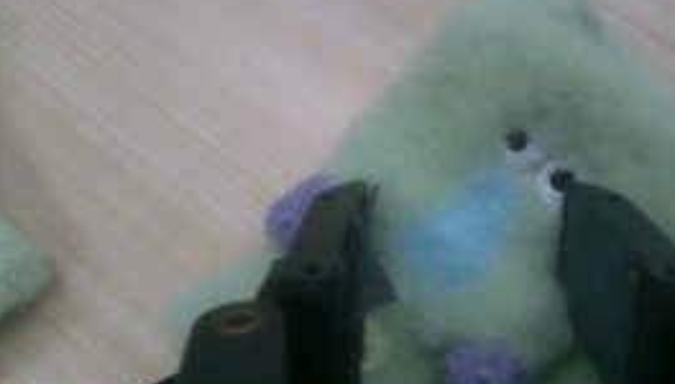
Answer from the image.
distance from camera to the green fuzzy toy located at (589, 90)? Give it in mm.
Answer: 107
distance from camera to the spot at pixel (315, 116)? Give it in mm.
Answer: 135
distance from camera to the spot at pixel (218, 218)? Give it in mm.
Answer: 131
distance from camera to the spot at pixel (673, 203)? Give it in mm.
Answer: 90
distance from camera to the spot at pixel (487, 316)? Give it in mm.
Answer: 91
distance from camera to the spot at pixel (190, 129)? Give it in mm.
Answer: 139
